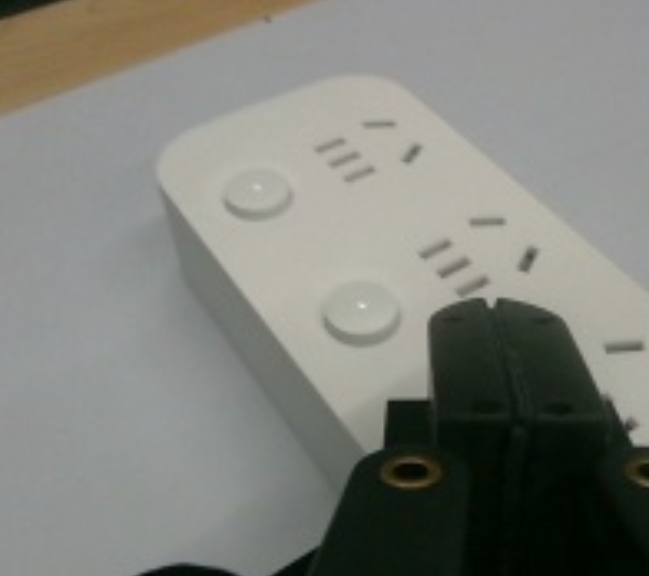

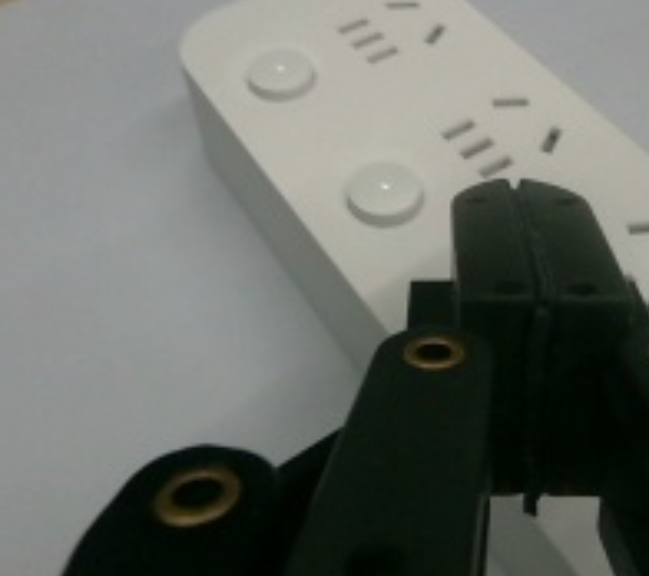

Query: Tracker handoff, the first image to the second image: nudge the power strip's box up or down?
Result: Up.
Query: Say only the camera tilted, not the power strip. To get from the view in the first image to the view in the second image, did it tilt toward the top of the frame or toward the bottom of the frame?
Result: Toward the bottom of the frame.
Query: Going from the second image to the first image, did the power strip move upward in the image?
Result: No.
